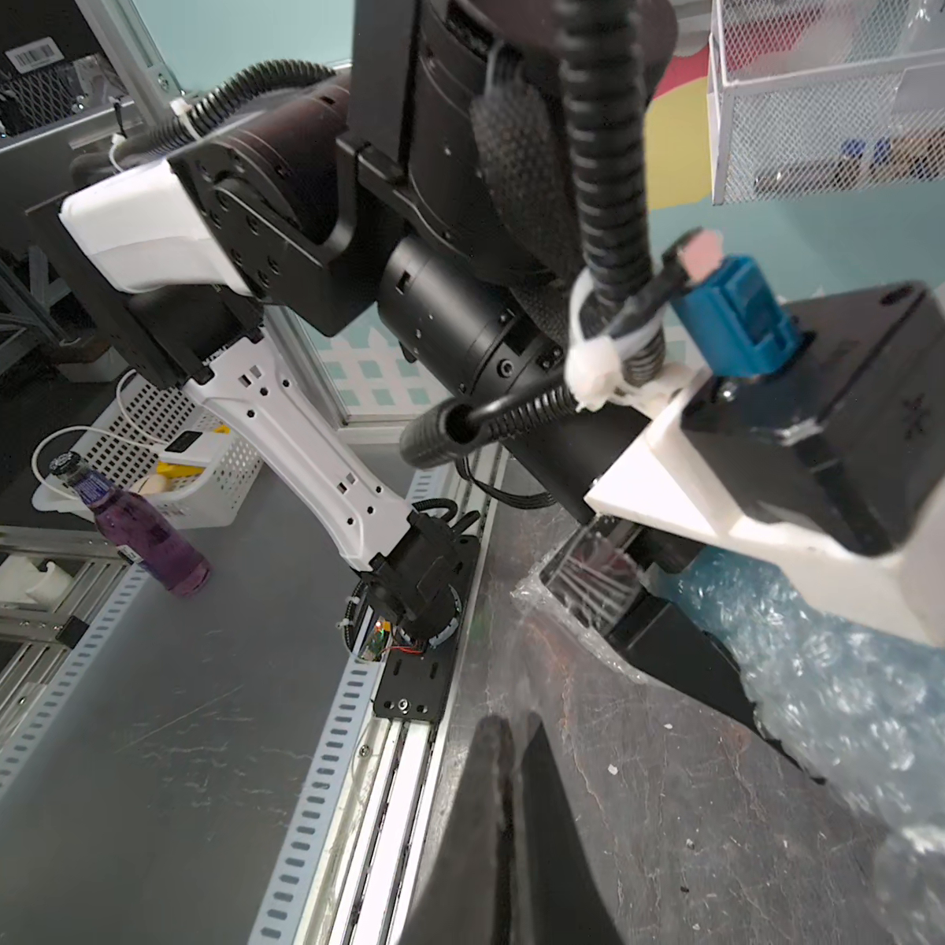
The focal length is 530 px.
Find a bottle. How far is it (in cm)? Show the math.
Location: (134, 526)
Opposite edges: (57, 458), (201, 585)
Apparent size = √((201 − 57)² + (585 − 458)²) = 192 px
True size ≈ 21.3 cm
Depth = focal length × true size / apparent size = 530 × 21.3 / 192 = 58.8 cm
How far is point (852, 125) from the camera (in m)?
0.35
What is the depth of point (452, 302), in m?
0.17
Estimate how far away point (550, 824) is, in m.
0.07
